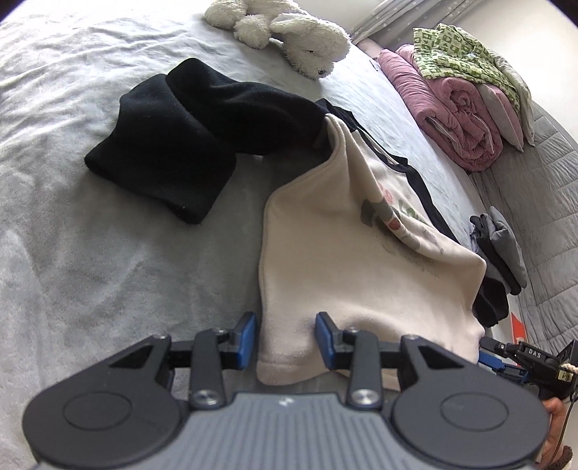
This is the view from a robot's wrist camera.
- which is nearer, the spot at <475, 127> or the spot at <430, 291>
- the spot at <430, 291>
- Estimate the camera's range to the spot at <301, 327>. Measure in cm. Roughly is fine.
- 16cm
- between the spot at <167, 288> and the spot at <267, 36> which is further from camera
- the spot at <267, 36>
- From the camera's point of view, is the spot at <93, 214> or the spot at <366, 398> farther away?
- the spot at <93, 214>
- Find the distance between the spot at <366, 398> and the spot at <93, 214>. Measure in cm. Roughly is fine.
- 16cm
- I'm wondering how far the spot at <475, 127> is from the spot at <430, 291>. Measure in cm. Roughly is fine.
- 97cm
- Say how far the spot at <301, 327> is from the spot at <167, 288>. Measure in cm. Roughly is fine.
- 8cm
